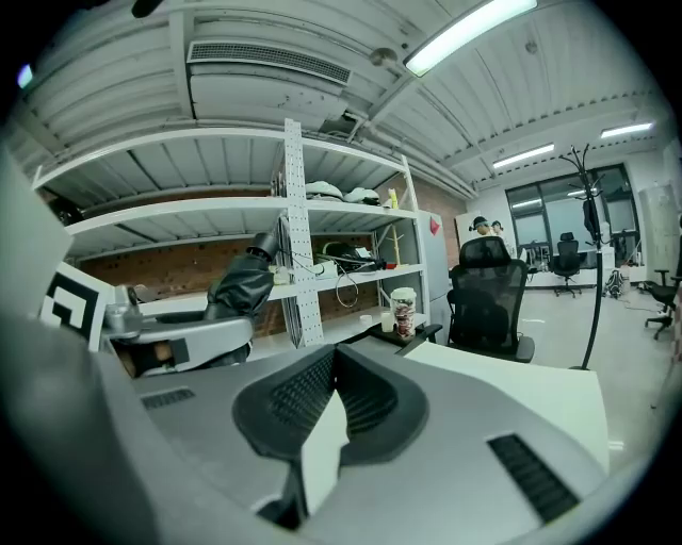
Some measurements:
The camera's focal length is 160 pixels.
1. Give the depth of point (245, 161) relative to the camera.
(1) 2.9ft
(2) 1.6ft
1
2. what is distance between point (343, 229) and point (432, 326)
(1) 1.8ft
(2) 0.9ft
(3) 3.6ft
3
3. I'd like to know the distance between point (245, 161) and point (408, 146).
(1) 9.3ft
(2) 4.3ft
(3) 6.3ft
3
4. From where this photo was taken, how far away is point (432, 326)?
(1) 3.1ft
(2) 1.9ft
1
